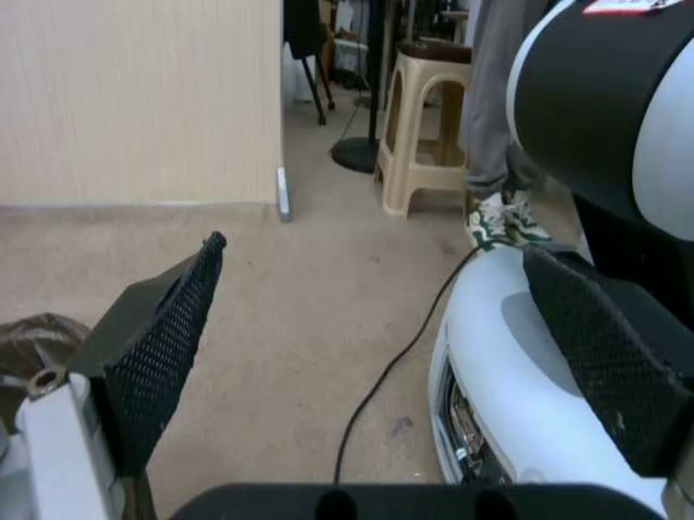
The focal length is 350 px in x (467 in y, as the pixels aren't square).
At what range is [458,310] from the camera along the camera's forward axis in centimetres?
54.1

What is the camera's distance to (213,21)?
1053 mm

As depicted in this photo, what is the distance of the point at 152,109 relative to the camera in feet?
3.591

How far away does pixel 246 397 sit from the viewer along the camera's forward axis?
0.654 m

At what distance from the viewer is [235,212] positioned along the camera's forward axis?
1203 mm

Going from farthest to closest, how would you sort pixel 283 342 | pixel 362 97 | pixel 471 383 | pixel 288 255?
1. pixel 362 97
2. pixel 288 255
3. pixel 283 342
4. pixel 471 383

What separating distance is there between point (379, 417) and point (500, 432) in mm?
277

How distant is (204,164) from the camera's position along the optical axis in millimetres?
1184

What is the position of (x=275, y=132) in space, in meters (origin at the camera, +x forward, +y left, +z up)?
(1.204, 0.247, 0.325)

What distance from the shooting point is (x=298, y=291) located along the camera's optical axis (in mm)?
916

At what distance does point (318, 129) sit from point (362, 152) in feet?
1.661

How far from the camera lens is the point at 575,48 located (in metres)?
0.328

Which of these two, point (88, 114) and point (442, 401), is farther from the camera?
point (88, 114)

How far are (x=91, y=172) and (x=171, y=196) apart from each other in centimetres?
23.6

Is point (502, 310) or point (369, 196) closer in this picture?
point (502, 310)

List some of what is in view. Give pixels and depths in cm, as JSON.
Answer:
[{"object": "trash can", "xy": [37, 336], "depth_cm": 34.6}]

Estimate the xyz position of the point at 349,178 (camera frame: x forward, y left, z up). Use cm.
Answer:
(153.7, -0.5, 26.3)

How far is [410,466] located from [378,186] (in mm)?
1051
